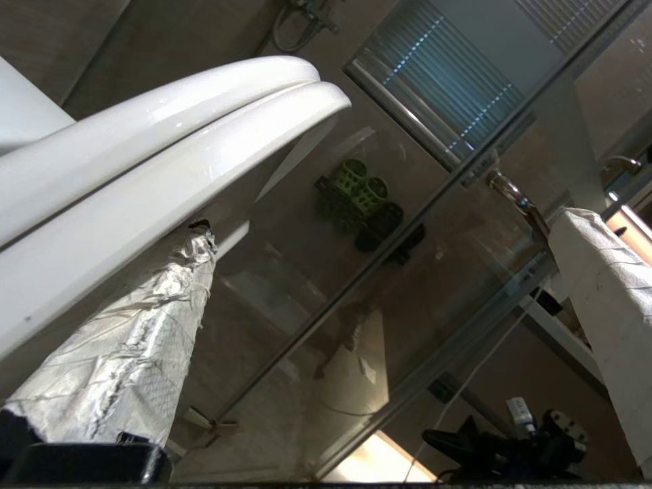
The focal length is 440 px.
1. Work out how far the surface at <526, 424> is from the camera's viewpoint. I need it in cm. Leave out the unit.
56.6
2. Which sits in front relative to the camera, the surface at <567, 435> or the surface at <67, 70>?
surface at <567, 435>
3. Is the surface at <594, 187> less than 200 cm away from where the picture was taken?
Yes
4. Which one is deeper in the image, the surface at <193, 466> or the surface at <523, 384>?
surface at <523, 384>
